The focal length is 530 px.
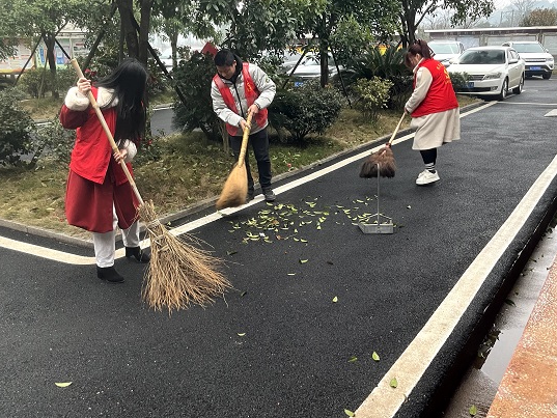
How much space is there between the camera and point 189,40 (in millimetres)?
22338

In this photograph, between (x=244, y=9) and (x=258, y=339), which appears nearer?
(x=258, y=339)

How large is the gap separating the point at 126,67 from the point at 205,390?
2335 millimetres

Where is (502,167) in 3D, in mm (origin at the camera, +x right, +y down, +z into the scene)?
(3224, -596, 7778)

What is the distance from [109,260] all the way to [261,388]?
1862 millimetres

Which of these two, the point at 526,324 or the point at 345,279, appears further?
the point at 345,279

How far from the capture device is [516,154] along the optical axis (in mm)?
8662

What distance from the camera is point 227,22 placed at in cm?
682

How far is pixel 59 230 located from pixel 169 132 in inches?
251

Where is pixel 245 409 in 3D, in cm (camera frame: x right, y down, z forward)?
(-17, 100, 264)

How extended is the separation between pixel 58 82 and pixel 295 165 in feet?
39.7

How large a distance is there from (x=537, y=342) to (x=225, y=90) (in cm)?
386

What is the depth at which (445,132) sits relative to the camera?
6.59 m

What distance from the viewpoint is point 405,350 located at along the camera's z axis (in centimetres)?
318

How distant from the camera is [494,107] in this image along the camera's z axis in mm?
14396

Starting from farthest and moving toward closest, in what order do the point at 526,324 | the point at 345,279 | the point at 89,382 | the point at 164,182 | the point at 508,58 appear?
the point at 508,58 > the point at 164,182 > the point at 345,279 > the point at 526,324 > the point at 89,382

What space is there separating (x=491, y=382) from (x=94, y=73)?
615 centimetres

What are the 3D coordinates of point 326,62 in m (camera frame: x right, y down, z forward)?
(1.05, -3.22, 11.82)

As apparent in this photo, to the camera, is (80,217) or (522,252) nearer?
(80,217)

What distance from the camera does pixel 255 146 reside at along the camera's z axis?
235 inches

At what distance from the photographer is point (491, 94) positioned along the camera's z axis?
15552 mm

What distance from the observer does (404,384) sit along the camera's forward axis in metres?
2.86

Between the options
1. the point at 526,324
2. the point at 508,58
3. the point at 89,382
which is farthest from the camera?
the point at 508,58
